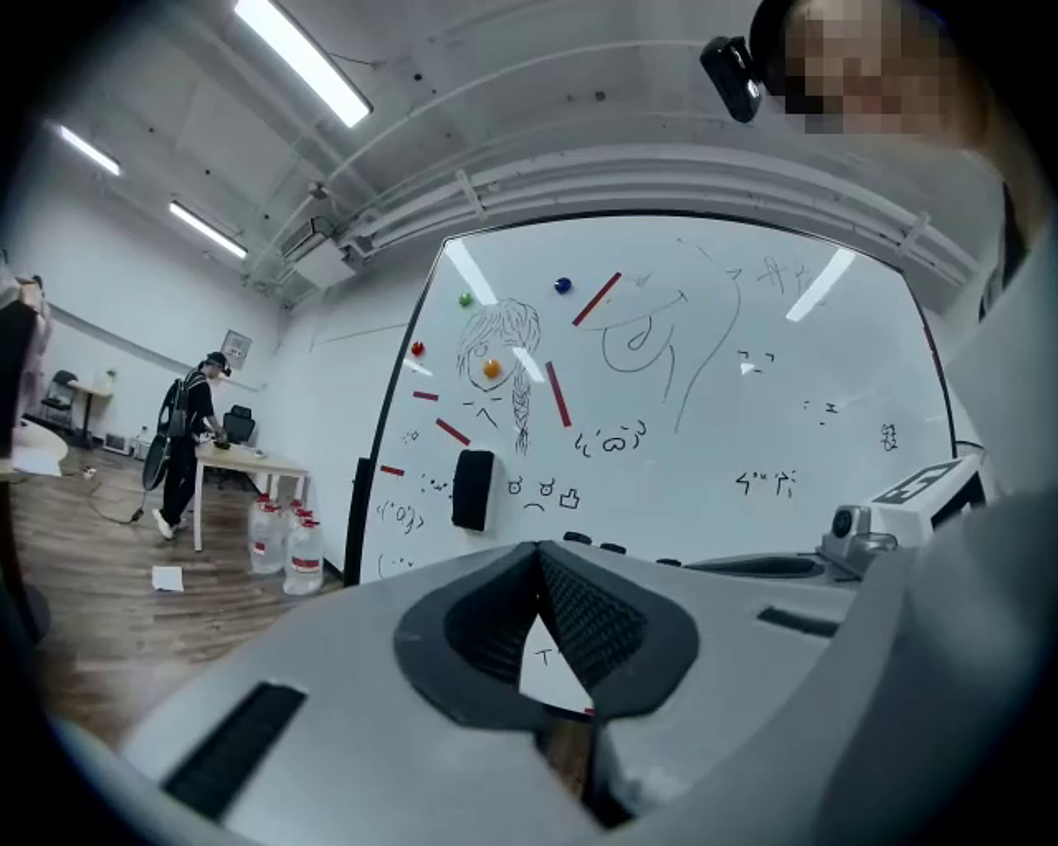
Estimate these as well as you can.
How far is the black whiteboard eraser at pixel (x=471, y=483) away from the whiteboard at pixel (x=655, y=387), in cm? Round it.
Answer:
29 centimeters
